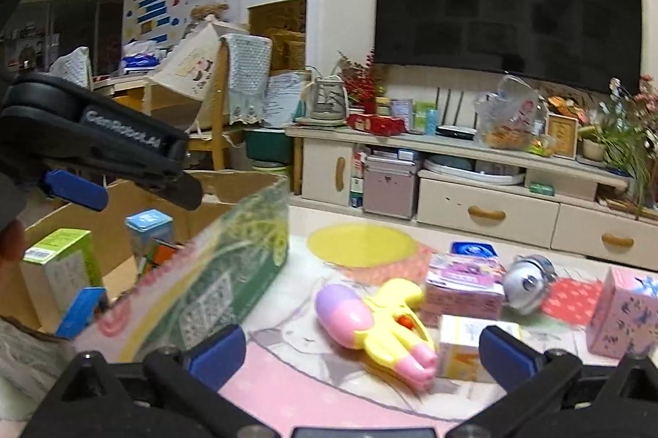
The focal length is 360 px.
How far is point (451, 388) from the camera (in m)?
0.225
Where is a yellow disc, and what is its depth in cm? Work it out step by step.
Location: (351, 246)
Opposite edges: (307, 245), (416, 245)
Size in the image = 416 - 307 = 109 px
Actual size ≈ 12.7 cm
Distance = focal length · actual size / size in the image = 360 · 12.7 / 109 = 41.9 cm
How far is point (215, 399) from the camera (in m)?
0.066
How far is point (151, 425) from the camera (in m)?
0.050
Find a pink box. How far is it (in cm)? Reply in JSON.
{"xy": [635, 307], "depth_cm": 21.9}
